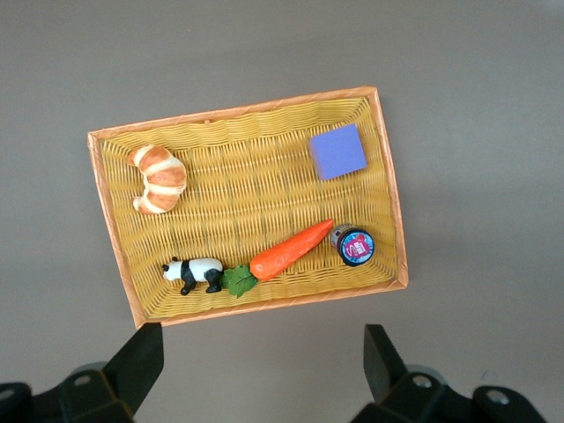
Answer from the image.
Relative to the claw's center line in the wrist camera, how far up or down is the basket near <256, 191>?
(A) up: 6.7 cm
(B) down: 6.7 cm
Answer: (A) up: 6.7 cm
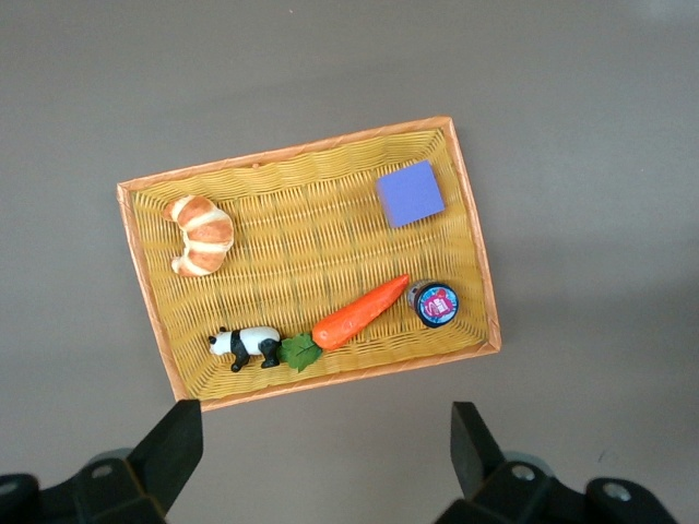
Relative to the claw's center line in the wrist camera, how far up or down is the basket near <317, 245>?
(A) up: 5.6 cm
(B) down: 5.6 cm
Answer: (A) up: 5.6 cm
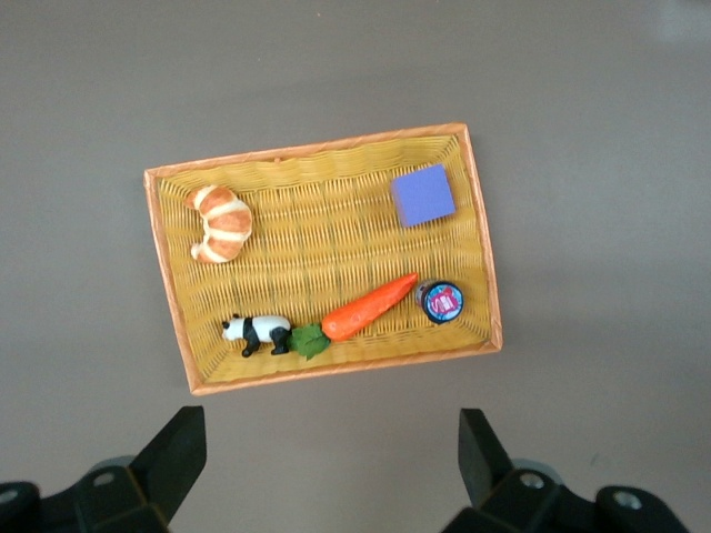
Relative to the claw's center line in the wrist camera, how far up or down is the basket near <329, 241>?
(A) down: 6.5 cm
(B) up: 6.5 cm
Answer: (B) up: 6.5 cm
